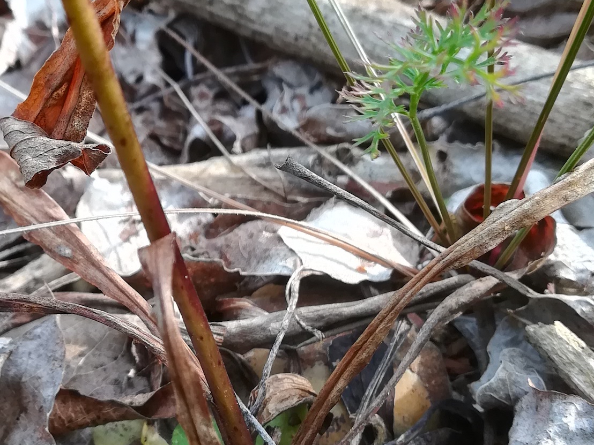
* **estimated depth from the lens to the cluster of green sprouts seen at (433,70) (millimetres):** 212
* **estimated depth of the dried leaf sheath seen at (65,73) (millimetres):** 207
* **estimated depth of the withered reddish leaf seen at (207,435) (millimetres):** 183
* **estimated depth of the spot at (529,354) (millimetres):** 265
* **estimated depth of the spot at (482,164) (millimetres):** 333
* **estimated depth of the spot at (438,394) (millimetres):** 273
